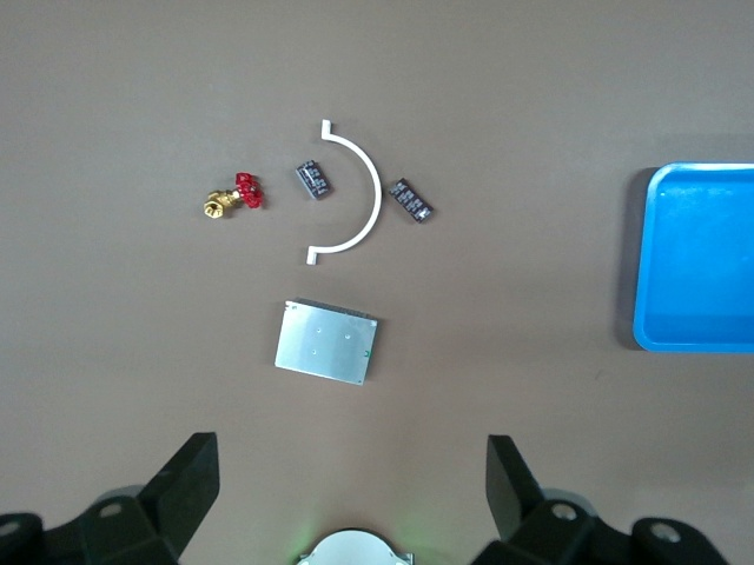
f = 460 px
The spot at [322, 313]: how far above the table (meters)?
0.038
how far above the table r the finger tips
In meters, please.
0.510
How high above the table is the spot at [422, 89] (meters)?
0.000
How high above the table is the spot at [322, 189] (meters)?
0.023
